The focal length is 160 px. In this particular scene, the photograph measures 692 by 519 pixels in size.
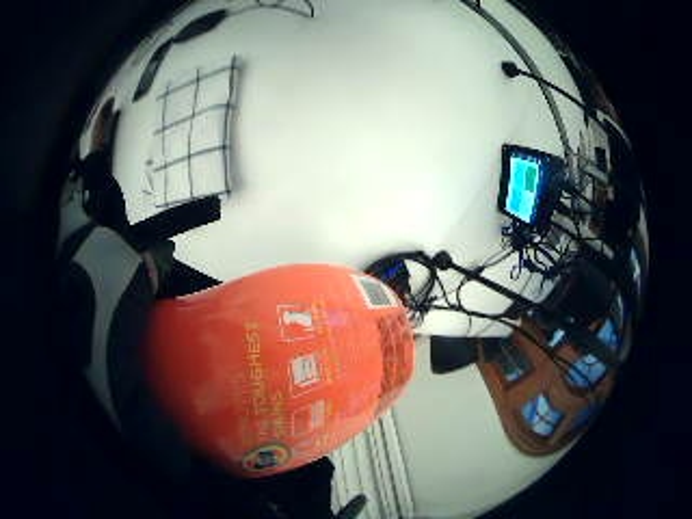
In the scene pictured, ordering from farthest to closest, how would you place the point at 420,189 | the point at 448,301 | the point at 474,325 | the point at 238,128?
the point at 474,325 → the point at 448,301 → the point at 420,189 → the point at 238,128

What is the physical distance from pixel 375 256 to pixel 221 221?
10.04 inches

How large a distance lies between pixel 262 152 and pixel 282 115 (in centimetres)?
5.2

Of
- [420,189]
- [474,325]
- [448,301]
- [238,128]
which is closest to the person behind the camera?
[238,128]

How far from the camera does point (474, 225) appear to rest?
266 mm

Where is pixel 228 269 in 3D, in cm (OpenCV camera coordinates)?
(-22.2, 3.5, 25.0)

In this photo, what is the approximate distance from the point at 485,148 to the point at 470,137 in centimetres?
3.9

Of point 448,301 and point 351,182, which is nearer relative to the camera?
point 351,182

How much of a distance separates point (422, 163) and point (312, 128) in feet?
0.50

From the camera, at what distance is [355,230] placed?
9.65 inches

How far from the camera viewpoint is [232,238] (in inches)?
8.80

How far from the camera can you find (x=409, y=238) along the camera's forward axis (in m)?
0.27

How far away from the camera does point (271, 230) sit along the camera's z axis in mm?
227

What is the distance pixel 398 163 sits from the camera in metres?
0.20

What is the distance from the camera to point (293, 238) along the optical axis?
0.787ft

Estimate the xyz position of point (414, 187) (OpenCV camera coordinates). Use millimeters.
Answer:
(91, -91, 218)

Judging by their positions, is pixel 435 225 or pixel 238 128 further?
pixel 435 225

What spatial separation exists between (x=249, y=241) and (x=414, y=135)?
284 millimetres

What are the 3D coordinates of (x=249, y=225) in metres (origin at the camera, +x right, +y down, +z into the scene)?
(-0.152, -0.036, 0.218)

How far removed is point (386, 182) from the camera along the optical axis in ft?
0.69

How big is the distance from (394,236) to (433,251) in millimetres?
93

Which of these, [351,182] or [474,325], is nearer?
[351,182]

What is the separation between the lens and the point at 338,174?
199 millimetres
